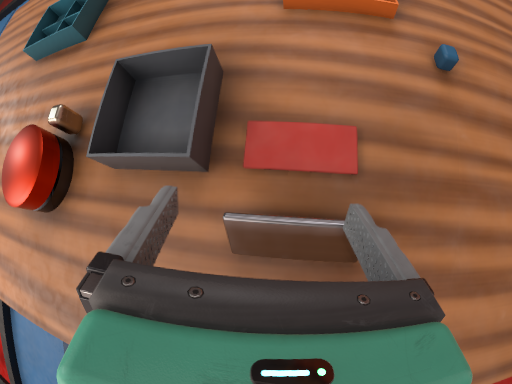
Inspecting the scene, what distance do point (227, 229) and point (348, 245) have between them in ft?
0.319

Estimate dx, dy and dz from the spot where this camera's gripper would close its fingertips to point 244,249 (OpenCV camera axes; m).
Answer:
(-0.015, 0.039, 0.056)

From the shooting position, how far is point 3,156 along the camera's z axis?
32.3cm

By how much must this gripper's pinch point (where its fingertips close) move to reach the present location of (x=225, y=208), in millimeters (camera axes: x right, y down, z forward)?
(-34, 5, 80)

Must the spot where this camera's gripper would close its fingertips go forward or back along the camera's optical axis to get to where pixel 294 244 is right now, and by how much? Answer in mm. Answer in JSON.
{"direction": "forward", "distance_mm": 39}

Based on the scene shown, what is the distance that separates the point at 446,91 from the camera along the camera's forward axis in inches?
9.19

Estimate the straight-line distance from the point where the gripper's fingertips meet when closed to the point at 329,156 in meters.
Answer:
0.105

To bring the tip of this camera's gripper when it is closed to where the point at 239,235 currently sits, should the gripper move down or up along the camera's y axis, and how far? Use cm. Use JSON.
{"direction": "down", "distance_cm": 2.4}

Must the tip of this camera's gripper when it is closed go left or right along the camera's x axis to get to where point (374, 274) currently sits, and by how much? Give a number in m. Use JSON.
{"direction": "right", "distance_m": 0.055}

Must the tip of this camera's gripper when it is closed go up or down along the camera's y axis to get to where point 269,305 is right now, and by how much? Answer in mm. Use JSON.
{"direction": "down", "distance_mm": 21}

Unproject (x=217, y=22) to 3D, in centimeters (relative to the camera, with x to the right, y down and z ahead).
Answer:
(-5.1, -22.5, 29.2)

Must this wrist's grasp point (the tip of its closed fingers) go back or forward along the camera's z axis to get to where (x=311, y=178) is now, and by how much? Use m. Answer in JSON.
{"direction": "forward", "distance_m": 0.074}

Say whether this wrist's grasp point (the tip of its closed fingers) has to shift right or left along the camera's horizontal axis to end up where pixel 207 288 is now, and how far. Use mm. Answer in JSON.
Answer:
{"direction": "left", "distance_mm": 19}

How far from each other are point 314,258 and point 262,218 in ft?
0.214

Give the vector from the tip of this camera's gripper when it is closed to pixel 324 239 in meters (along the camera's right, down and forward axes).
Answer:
(0.047, 0.026, 0.029)

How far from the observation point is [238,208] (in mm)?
243

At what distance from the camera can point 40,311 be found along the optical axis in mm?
256

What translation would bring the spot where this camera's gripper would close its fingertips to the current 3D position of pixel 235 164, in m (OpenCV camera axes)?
(-0.025, -0.038, 0.087)

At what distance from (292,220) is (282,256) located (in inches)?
1.95

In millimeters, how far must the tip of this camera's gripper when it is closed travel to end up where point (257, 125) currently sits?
116
